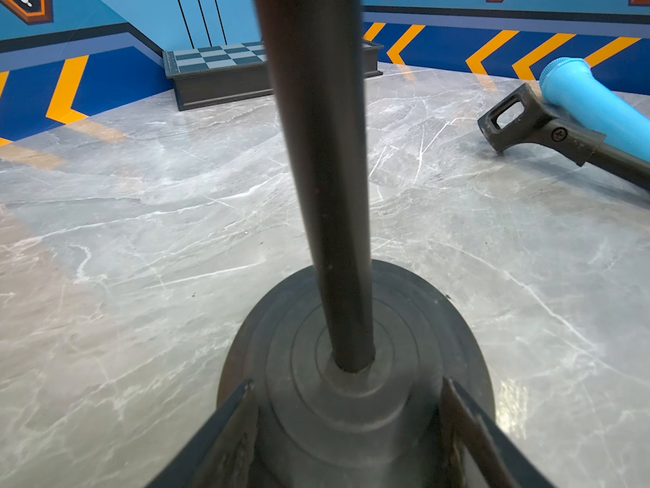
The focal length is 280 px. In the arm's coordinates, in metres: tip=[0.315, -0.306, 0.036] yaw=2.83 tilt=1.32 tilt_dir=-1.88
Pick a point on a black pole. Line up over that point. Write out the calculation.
Black pole: at (310, 24)
Going straight down, the gripper lands at: (350, 398)
Error right in the picture ≈ -0.005 m
Error up in the picture ≈ 0.012 m
Picture right, in the arm's axes = (cos(yaw), sin(yaw)) = (cos(2.83), sin(2.83)) = (-0.952, 0.307)
Picture up, in the arm's axes = (-sin(yaw), cos(yaw)) = (-0.307, -0.952)
Move = error right × picture right + error up × picture up = -0.005 × (-0.952, 0.307) + 0.012 × (-0.307, -0.952) = (0.001, -0.013) m
Goal = tip + move = (0.315, -0.306) + (0.001, -0.013) = (0.316, -0.319) m
Distance to move = √(0.001² + (-0.013)²) = 0.013 m
Already lined up (within 0.02 m)? 0.013 < 0.02, so yes
